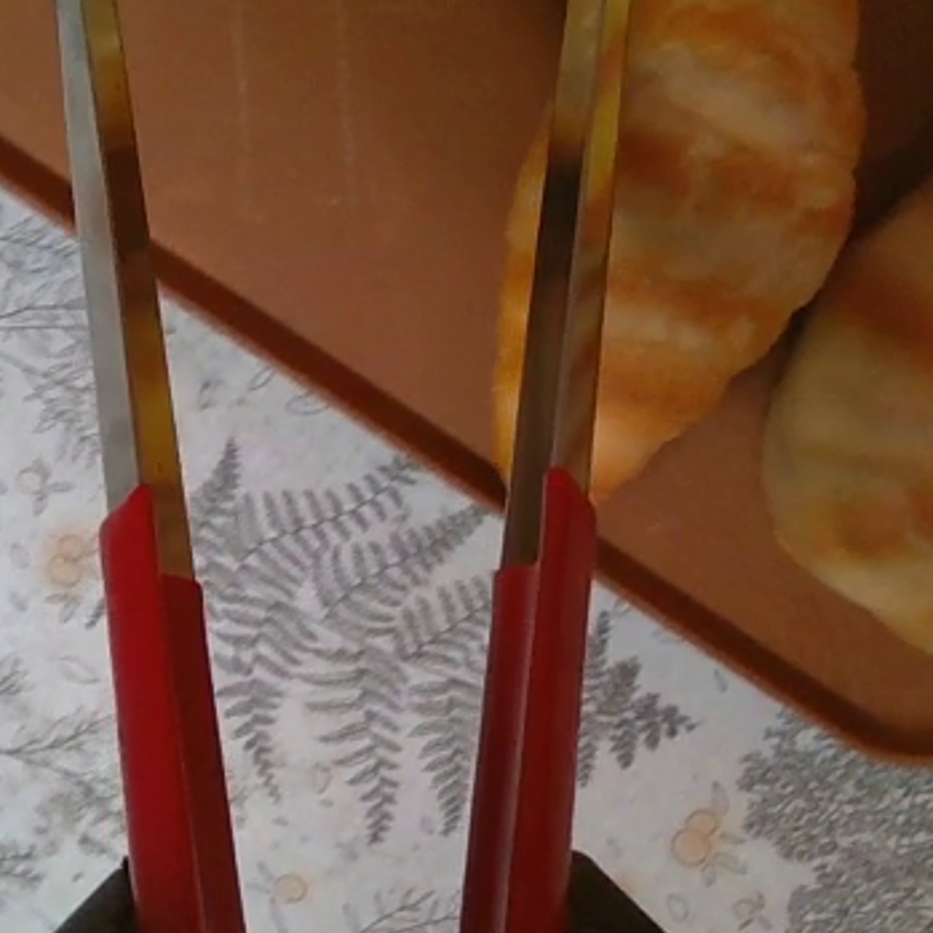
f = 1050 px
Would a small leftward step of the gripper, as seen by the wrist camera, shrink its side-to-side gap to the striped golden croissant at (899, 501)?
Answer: no
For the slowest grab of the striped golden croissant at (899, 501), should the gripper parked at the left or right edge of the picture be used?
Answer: left
